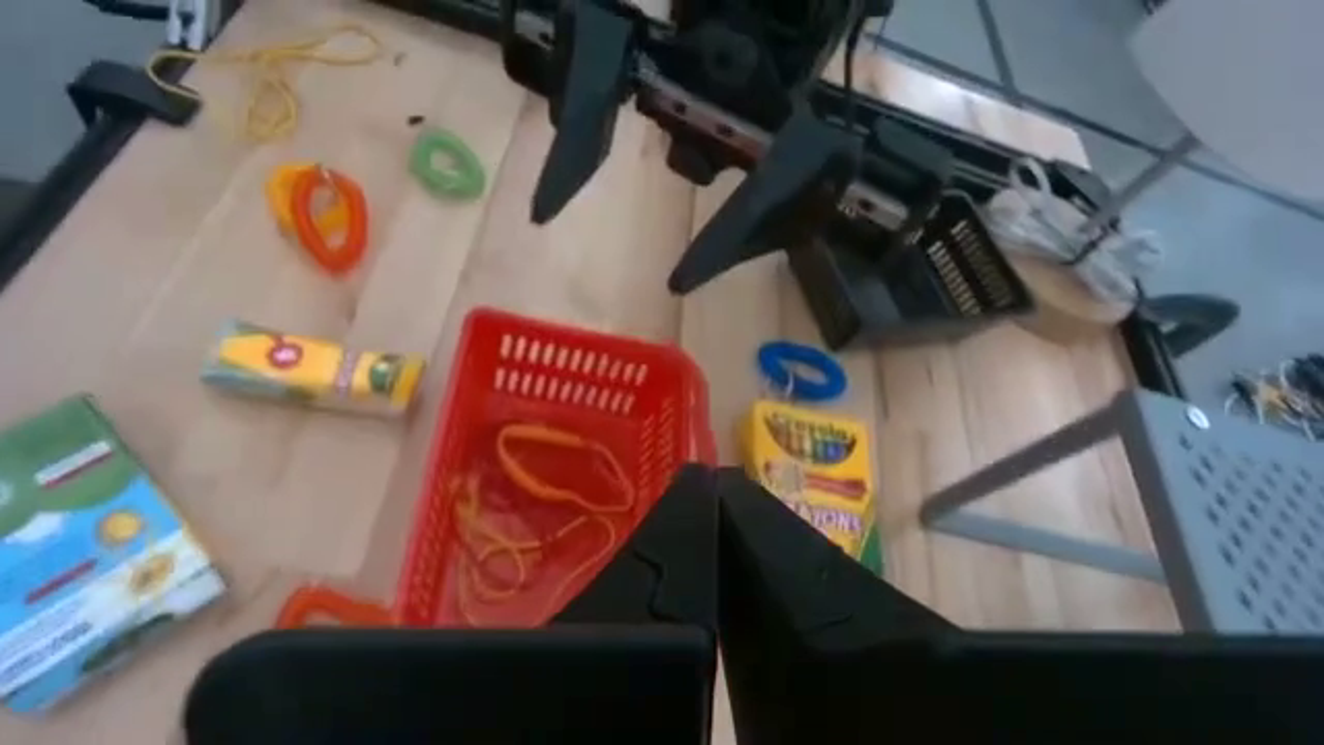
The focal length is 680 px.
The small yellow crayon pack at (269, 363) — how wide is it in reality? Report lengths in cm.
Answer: Roughly 3.2 cm
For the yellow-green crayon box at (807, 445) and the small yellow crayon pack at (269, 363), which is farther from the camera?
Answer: The yellow-green crayon box
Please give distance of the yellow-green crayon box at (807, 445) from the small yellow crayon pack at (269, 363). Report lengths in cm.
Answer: Roughly 27.8 cm
